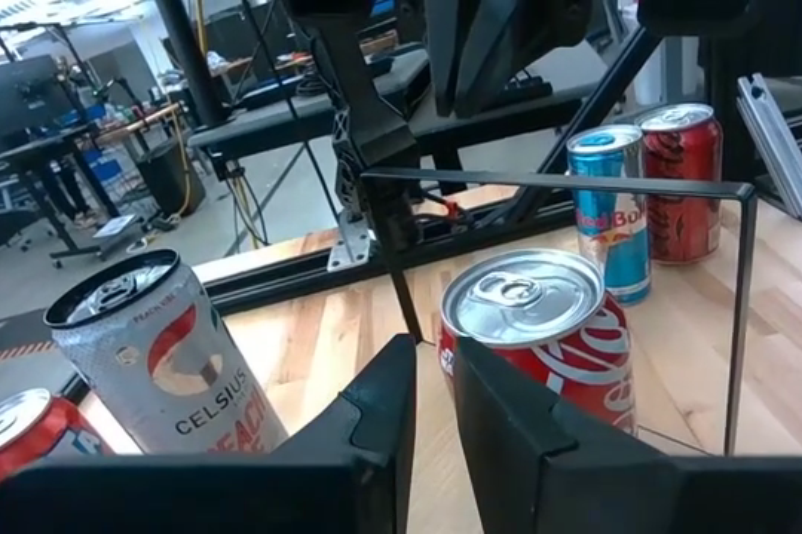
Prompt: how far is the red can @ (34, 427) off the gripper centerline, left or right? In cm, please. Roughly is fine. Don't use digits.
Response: Left twenty-one centimetres.

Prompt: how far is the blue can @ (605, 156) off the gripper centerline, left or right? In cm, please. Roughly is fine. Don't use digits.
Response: Right fourteen centimetres.

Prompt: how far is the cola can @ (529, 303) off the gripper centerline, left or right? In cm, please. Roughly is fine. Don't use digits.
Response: Right three centimetres.

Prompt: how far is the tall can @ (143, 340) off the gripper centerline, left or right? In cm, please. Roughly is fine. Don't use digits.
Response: Left ten centimetres.

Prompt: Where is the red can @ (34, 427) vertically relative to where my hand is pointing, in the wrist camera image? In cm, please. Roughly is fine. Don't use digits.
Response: Down twelve centimetres.

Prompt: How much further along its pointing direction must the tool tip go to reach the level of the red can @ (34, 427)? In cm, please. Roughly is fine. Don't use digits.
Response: Thirteen centimetres.

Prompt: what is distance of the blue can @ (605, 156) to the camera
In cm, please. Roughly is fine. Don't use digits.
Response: Thirty-four centimetres.

